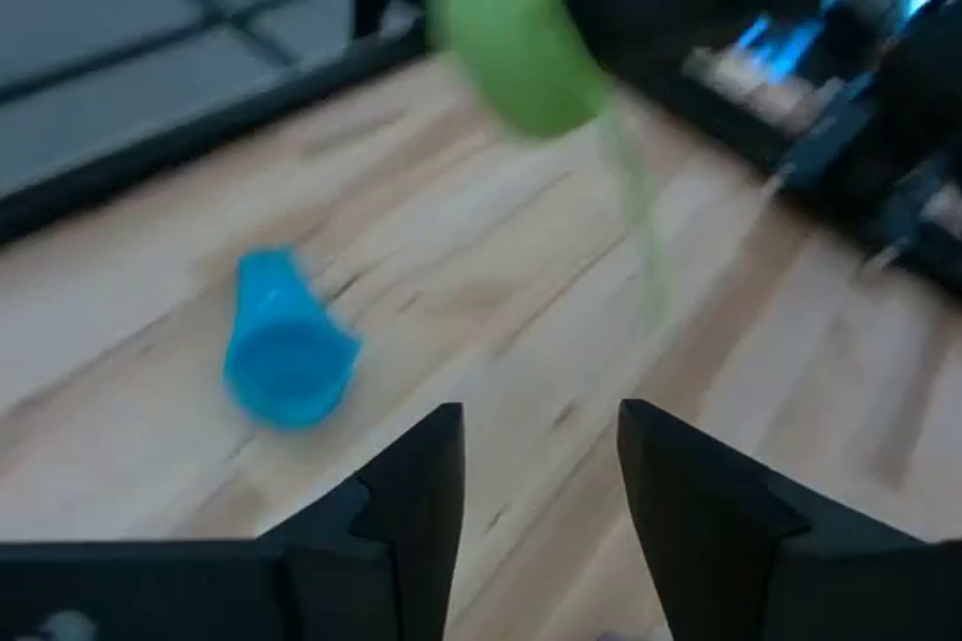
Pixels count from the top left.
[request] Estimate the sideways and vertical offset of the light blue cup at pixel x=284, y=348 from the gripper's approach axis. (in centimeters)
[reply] Left by 12.0 cm and down by 6.1 cm.
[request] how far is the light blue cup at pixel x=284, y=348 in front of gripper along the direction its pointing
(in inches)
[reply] 7.5 in.
